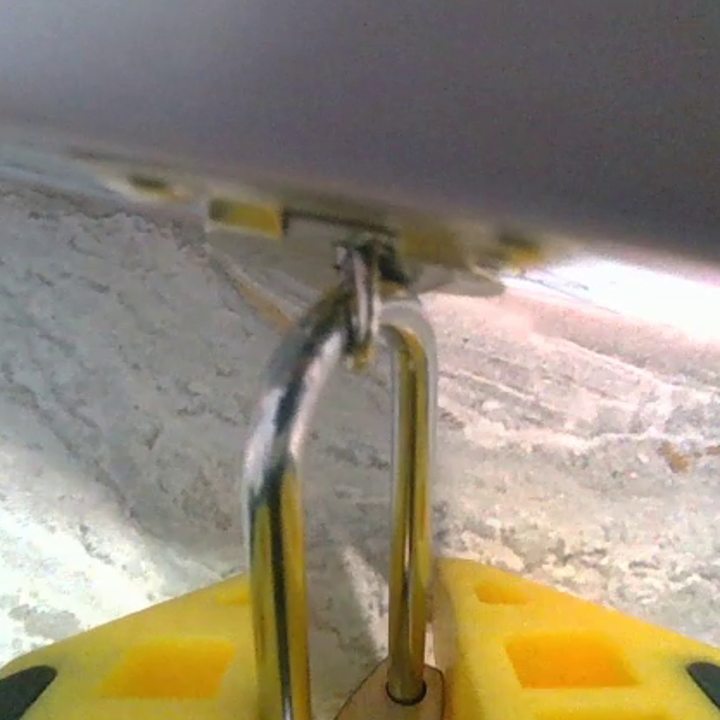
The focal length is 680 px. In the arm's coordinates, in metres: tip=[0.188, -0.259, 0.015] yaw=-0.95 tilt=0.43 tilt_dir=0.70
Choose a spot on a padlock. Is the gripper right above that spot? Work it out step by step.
Padlock: at (410, 499)
Going straight down, the gripper lands at: (365, 593)
Error right in the picture ≈ 0.005 m
Error up in the picture ≈ 0.015 m
Picture right, in the arm's axes = (cos(yaw), sin(yaw)) = (cos(-0.95), sin(-0.95)) = (0.582, -0.813)
Picture up, in the arm's axes = (-sin(yaw), cos(yaw)) = (0.813, 0.582)
Move = error right × picture right + error up × picture up = 0.005 × (0.582, -0.813) + 0.015 × (0.813, 0.582) = (0.015, 0.005) m
Goal = tip + move = (0.188, -0.259) + (0.015, 0.005) = (0.203, -0.254) m
Length of the move = √(0.015² + 0.005²) = 0.016 m
Lined up (within 0.02 m)? 0.016 < 0.02, so yes
